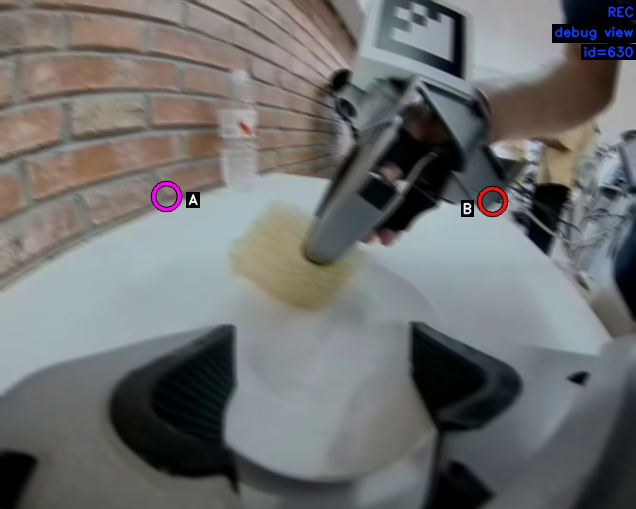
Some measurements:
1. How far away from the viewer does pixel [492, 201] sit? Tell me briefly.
Pixel [492, 201] appears at a camera distance of 12.7 cm.
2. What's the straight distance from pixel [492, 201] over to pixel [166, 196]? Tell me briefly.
Pixel [492, 201] and pixel [166, 196] sit about 43.9 cm from each other.
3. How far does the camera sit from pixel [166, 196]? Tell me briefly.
Looking through the camera, pixel [166, 196] is about 29.8 cm away.
